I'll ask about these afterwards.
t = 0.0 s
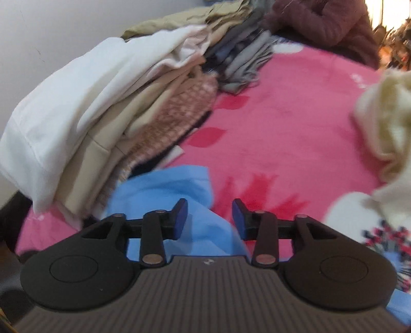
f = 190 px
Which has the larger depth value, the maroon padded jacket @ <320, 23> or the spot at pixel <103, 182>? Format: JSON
{"result": "maroon padded jacket @ <320, 23>"}
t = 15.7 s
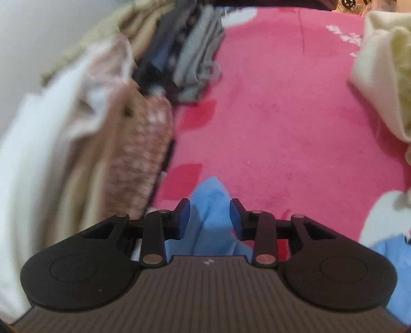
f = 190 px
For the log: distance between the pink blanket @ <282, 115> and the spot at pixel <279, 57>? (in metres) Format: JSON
{"result_m": 0.133}
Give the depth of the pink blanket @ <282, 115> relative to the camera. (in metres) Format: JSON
{"result_m": 0.217}
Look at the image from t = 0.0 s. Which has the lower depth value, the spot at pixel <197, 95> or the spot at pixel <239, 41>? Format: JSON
{"result": "spot at pixel <197, 95>"}
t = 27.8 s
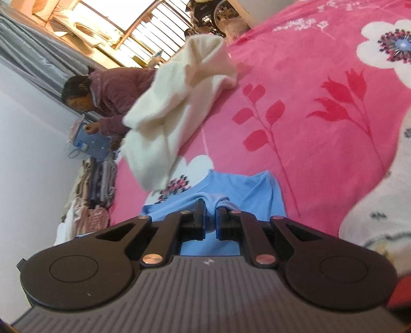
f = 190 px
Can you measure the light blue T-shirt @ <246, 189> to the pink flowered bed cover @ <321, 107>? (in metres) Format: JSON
{"result_m": 0.191}
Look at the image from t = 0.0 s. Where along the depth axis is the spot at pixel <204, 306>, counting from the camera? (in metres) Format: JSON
{"result_m": 0.041}
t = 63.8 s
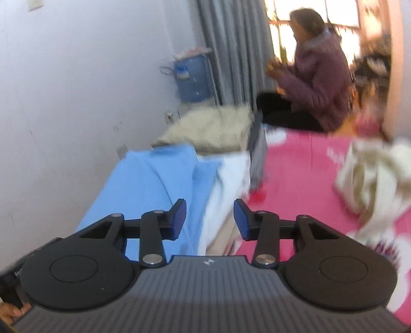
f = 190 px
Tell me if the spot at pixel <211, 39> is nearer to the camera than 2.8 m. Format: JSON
{"result": true}
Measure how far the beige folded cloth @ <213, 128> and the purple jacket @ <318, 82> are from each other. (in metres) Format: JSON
{"result_m": 0.624}
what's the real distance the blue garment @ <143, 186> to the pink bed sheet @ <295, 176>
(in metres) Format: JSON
{"result_m": 0.386}
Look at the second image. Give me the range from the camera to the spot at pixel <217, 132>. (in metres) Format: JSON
{"result_m": 0.240}
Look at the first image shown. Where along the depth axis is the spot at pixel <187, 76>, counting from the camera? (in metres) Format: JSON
{"result_m": 0.252}
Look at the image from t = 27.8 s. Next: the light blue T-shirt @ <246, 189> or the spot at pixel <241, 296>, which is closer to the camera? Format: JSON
{"result": "spot at pixel <241, 296>"}
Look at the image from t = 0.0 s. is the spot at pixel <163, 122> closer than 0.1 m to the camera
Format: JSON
{"result": false}
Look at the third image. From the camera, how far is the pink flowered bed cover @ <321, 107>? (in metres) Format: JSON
{"result_m": 0.272}
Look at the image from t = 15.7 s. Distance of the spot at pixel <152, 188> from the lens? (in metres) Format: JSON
{"result_m": 0.235}
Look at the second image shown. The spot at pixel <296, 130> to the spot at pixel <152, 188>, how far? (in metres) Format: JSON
{"result_m": 0.188}
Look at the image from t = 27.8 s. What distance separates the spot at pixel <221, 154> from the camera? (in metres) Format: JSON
{"result_m": 0.391}
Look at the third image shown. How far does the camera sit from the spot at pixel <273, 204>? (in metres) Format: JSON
{"result_m": 0.239}
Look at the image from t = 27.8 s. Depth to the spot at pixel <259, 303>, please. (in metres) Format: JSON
{"result_m": 0.040}
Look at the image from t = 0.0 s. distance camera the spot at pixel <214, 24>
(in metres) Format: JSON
{"result_m": 0.277}
